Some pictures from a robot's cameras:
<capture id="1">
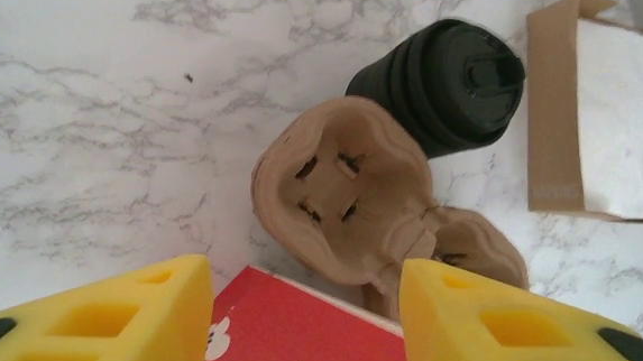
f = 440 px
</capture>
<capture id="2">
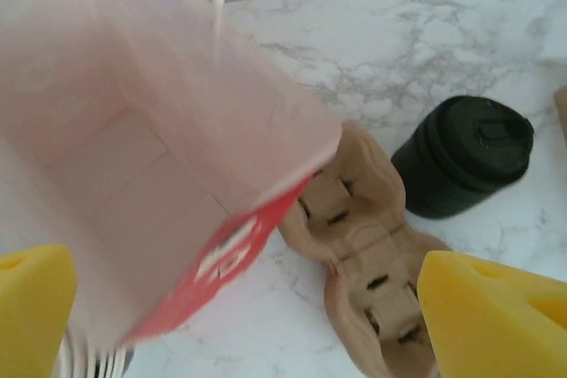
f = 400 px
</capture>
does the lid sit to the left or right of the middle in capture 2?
right
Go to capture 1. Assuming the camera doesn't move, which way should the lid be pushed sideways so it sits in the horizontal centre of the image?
left
